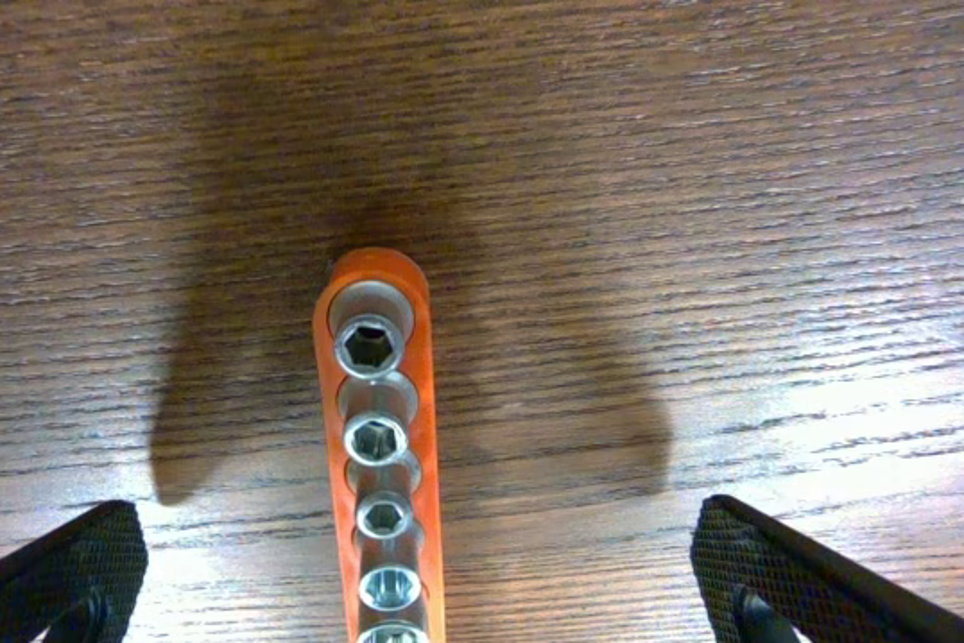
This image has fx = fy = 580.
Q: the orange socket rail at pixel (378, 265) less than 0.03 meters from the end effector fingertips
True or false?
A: false
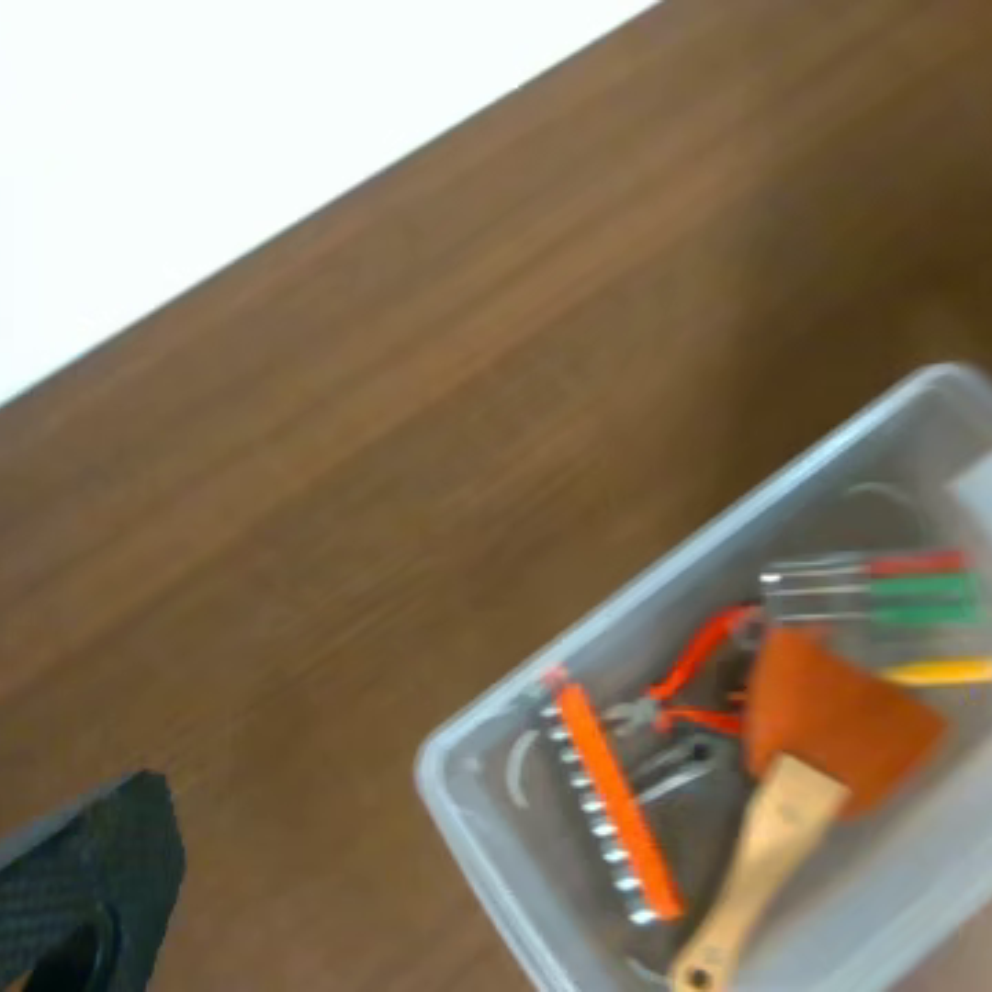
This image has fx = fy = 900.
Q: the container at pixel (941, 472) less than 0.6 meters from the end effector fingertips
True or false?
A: true
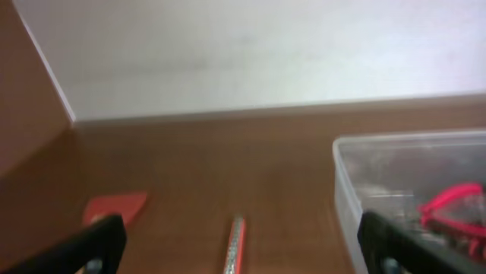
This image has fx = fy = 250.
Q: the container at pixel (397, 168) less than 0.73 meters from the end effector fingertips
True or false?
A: true
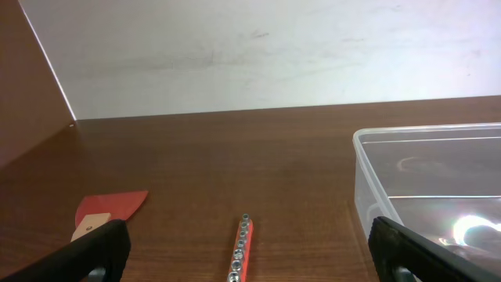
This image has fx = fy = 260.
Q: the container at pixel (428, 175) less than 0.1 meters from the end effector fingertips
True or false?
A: false
